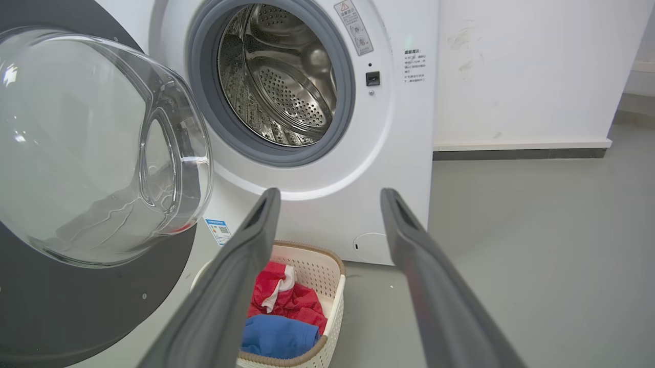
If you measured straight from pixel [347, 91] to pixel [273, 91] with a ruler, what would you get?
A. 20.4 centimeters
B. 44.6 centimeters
B. 44.6 centimeters
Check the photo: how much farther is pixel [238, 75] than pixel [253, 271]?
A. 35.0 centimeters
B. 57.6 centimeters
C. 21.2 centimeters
B. 57.6 centimeters
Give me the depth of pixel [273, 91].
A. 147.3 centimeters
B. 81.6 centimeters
B. 81.6 centimeters
